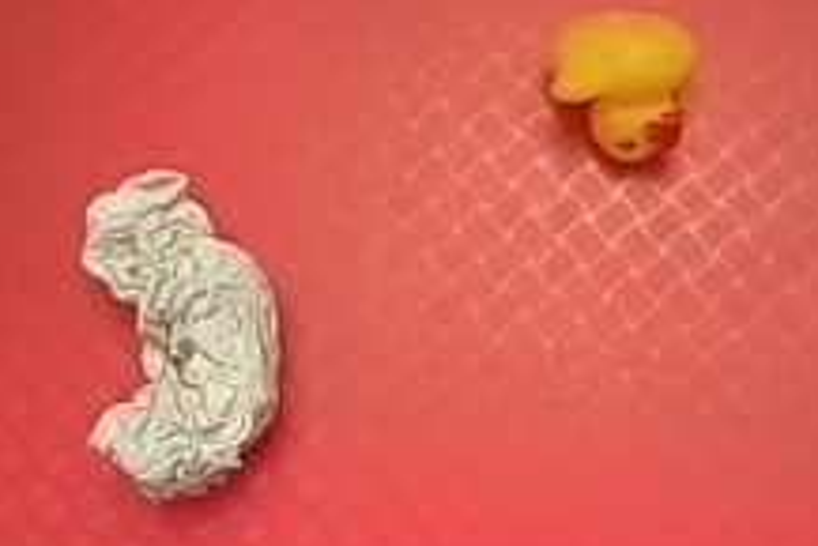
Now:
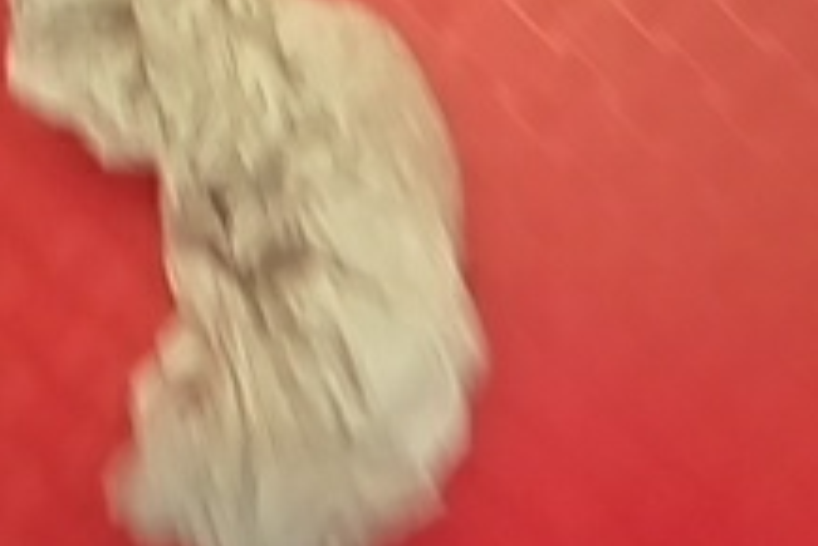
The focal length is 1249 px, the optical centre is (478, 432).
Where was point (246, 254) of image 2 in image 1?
[172, 345]
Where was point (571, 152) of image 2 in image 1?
[346, 325]
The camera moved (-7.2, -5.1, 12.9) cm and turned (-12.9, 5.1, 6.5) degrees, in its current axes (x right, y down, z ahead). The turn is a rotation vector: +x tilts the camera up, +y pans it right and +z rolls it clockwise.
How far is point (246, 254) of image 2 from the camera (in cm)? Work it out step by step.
In image 1: (172, 345)
Lens distortion: small
Corrected for the turn = (172, 345) rotated by (12.9, -5.1, -6.5) degrees = (11, 92)
Parallax in x = 11 - 246 = -235 px
Pixels from centre = 11 - 478 = -467 px
Depth = (focal length * move right - pixels from centre * move ahead) / parallax = (1249 * (-7.2) - (-467) * 12.9) / (-235) = (-8992.8 - (-6024.3)) / (-235) = -2968.5 / (-235) = 12.6 cm
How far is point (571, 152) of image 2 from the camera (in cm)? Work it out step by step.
In image 1: (346, 325)
Lens distortion: small
Corrected for the turn = (346, 325) rotated by (12.9, -5.1, -6.5) degrees = (195, 51)
Parallax in x = 195 - 571 = -376 px
Pixels from centre = 195 - 478 = -283 px
Depth = (focal length * move right - pixels from centre * move ahead) / parallax = (1249 * (-7.2) - (-283) * 12.9) / (-376) = (-8992.8 - (-3650.7)) / (-376) = -5342.1 / (-376) = 14.2 cm
